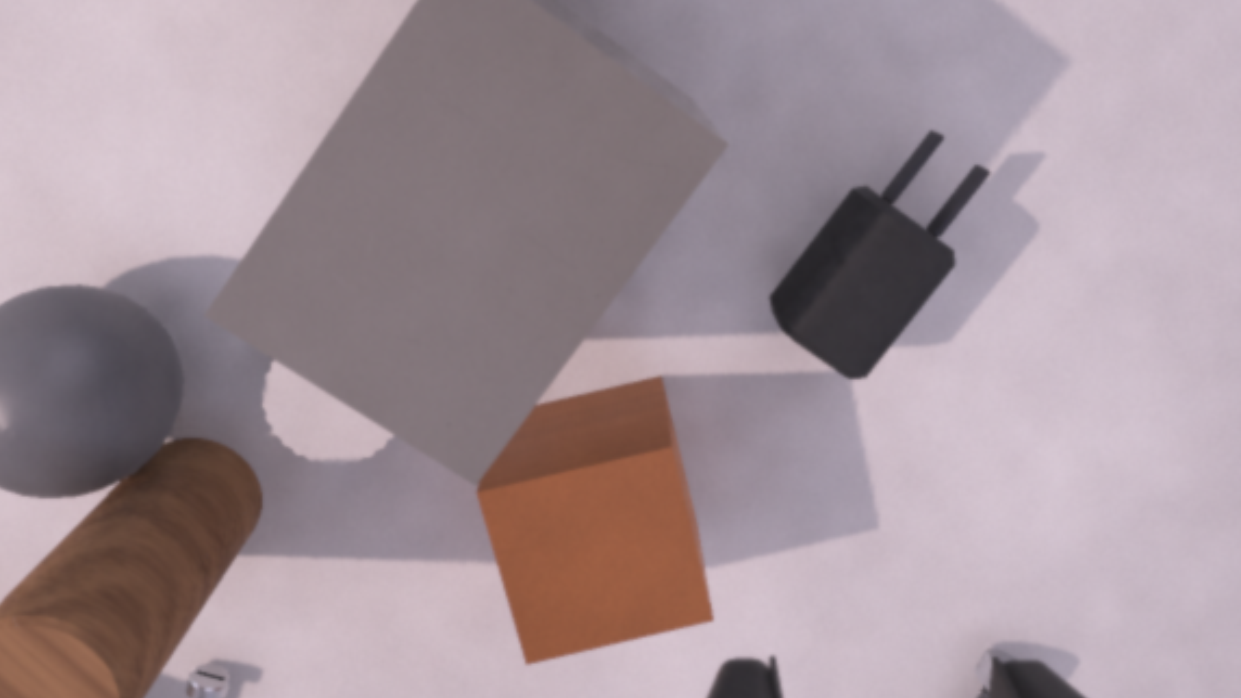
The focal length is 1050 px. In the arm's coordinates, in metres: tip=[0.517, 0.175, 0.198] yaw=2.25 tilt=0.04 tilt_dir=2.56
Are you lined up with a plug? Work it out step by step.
Plug: pixel (868, 272)
Where the gripper would land: (750, 351)
Error right in the picture ~ 0.019 m
Error up in the picture ~ 0.026 m
Picture right, in the arm's axes = (cos(yaw), sin(yaw)) = (cos(2.25), sin(2.25)) = (-0.628, 0.778)
Picture up, in the arm's axes = (-sin(yaw), cos(yaw)) = (-0.778, -0.628)
Move = error right * picture right + error up * picture up = 0.019 * (-0.628, 0.778) + 0.026 * (-0.778, -0.628) = (-0.032, -0.002) m
New position = tip + move = (0.517, 0.175) + (-0.032, -0.002) = (0.485, 0.173) m
Distance to move = sqrt((-0.032)**2 + (-0.002)**2) = 0.032 m
Lined up (within 0.02 m)? 0.032 >= 0.02, so no
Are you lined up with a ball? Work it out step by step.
Ball: pixel (61, 391)
Where the gripper would land: (750, 351)
Error right in the picture ~ -0.134 m
Error up in the picture ~ 0.007 m (as if seen from straight overhead; perspective puts the point's pixel below the landing spot)
Picture right, in the arm's axes = (cos(yaw), sin(yaw)) = (cos(2.25), sin(2.25)) = (-0.628, 0.778)
Picture up, in the arm's axes = (-sin(yaw), cos(yaw)) = (-0.778, -0.628)
Move = error right * picture right + error up * picture up = -0.134 * (-0.628, 0.778) + 0.007 * (-0.778, -0.628) = (0.079, -0.109) m
New position = tip + move = (0.517, 0.175) + (0.079, -0.109) = (0.596, 0.066) m
Distance to move = sqrt(0.079**2 + (-0.109)**2) = 0.135 m
Lined up (within 0.02 m)? 0.135 >= 0.02, so no
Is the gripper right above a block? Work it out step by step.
Block: pixel (469, 213)
Where the gripper would land: (750, 351)
Error right in the picture ~ -0.055 m
Error up in the picture ~ 0.047 m
Picture right, in the arm's axes = (cos(yaw), sin(yaw)) = (cos(2.25), sin(2.25)) = (-0.628, 0.778)
Picture up, in the arm's axes = (-sin(yaw), cos(yaw)) = (-0.778, -0.628)
Move = error right * picture right + error up * picture up = -0.055 * (-0.628, 0.778) + 0.047 * (-0.778, -0.628) = (-0.002, -0.072) m
New position = tip + move = (0.517, 0.175) + (-0.002, -0.072) = (0.515, 0.103) m
Distance to move = sqrt((-0.002)**2 + (-0.072)**2) = 0.072 m
Lined up (within 0.02 m)? 0.072 >= 0.02, so no
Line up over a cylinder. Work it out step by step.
Cylinder: pixel (107, 603)
Where the gripper would land: (750, 351)
Error right in the picture ~ -0.118 m
Error up in the picture ~ -0.023 m
Picture right, in the arm's axes = (cos(yaw), sin(yaw)) = (cos(2.25), sin(2.25)) = (-0.628, 0.778)
Picture up, in the arm's axes = (-sin(yaw), cos(yaw)) = (-0.778, -0.628)
Move = error right * picture right + error up * picture up = -0.118 * (-0.628, 0.778) + (-0.023) * (-0.778, -0.628) = (0.092, -0.077) m
New position = tip + move = (0.517, 0.175) + (0.092, -0.077) = (0.609, 0.098) m
Distance to move = sqrt(0.092**2 + (-0.077)**2) = 0.120 m
Lined up already (within 0.02 m)? 0.120 >= 0.02, so no
